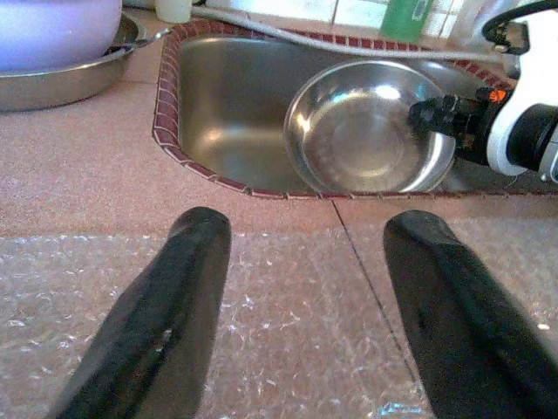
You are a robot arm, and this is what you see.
Comparing the spot at pixel (252, 92) with the spot at pixel (374, 250), the nearer to the camera is the spot at pixel (374, 250).
The spot at pixel (530, 61) lies at roughly 237 millimetres from the camera.
In camera coordinates, the spot at pixel (226, 85) has a depth of 453 millimetres.
Of the spot at pixel (348, 171) and the spot at pixel (396, 228), the lower depth value goes to the spot at pixel (396, 228).
From the lens, the spot at pixel (391, 145) is about 321 millimetres away.
